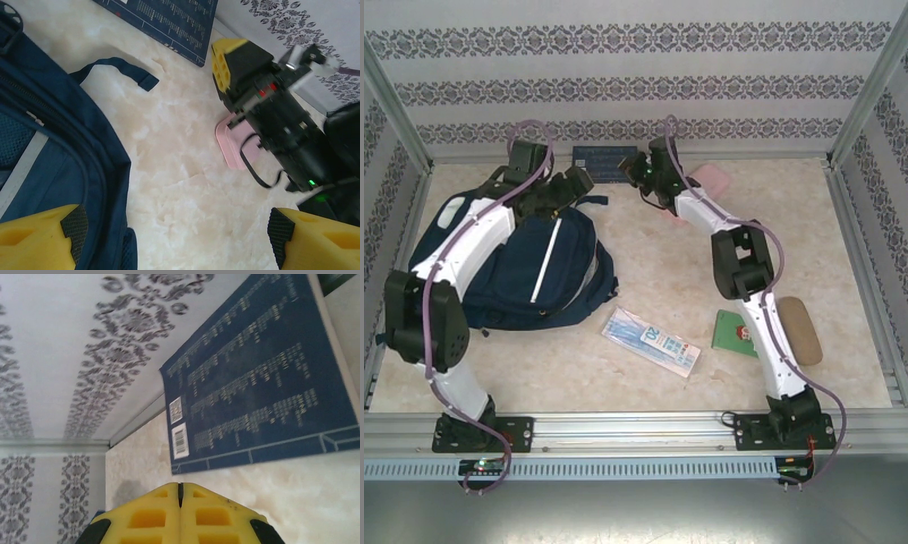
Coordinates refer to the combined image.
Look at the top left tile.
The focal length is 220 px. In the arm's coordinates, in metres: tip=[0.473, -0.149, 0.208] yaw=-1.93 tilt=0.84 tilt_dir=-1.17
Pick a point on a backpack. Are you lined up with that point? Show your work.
Backpack: at (51, 141)
Spot straight below the gripper: (90, 186)
Gap right in the image: about -0.032 m
Gap up in the image: about 0.036 m
Image right, in the arm's axes = (cos(yaw), sin(yaw)) = (cos(-1.93), sin(-1.93)) = (-0.352, -0.936)
Image up, in the arm's axes = (-sin(yaw), cos(yaw)) = (0.936, -0.352)
Move = gap right * image right + gap up * image up = -0.032 * (-0.352, -0.936) + 0.036 * (0.936, -0.352) = (0.045, 0.017) m
Goal = tip + move = (0.473, -0.149) + (0.045, 0.017) = (0.518, -0.132) m
Distance to move = sqrt(0.045^2 + 0.017^2) = 0.048 m
Lined up (within 0.02 m)? 0.048 >= 0.02, so no
